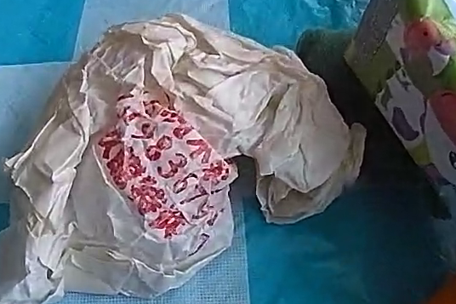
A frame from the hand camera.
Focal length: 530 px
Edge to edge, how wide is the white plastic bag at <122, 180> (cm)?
Maybe 8.6 centimeters.
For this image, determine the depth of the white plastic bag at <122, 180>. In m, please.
The depth is 0.115 meters.
